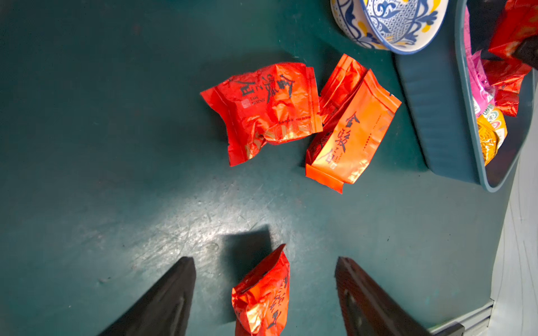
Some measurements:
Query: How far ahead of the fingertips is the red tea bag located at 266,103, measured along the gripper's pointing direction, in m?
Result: Approx. 0.075 m
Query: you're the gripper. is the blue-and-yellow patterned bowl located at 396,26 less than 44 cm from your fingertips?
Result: Yep
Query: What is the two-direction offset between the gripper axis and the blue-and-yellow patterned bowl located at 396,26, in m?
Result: Right by 0.125 m, up by 0.117 m
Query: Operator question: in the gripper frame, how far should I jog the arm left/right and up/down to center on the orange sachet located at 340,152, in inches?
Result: Right by 2.6 in, up by 0.8 in
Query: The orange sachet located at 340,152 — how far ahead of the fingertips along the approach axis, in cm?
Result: Approx. 9.4 cm
